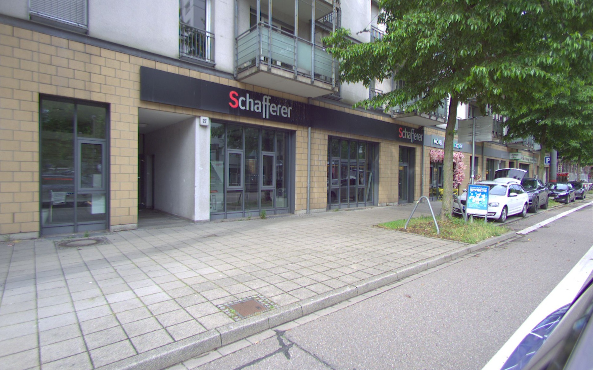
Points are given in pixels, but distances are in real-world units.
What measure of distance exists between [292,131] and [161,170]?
4952 millimetres

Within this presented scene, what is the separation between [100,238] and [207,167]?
4482 mm

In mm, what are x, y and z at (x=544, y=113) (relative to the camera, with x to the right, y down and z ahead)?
(14925, -3885, 18198)

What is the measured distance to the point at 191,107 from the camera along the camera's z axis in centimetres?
842

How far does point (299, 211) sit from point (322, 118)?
11.5 ft

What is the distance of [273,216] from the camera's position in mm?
10269

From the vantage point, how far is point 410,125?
1621 cm

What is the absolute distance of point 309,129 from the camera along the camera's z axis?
1130cm

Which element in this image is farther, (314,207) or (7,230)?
(314,207)

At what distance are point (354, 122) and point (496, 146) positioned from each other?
18.7 metres

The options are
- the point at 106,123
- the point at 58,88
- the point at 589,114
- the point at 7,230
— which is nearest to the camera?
the point at 7,230

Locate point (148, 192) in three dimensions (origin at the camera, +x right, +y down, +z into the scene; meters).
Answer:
(-5.92, 0.45, 12.58)

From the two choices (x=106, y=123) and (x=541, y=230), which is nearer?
(x=106, y=123)

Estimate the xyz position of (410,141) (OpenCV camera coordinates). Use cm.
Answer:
(616, -200, 1594)

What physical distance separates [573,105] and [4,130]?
23551 millimetres

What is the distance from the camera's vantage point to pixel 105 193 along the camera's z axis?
762 cm

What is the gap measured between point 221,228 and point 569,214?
15.7 m

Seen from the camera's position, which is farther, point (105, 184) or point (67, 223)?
point (105, 184)

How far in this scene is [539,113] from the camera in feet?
59.2

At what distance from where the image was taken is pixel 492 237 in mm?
7847

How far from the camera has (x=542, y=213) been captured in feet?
47.0

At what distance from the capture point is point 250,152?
65.0 feet

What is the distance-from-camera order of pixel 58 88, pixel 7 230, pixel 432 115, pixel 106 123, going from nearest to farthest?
pixel 7 230
pixel 58 88
pixel 106 123
pixel 432 115
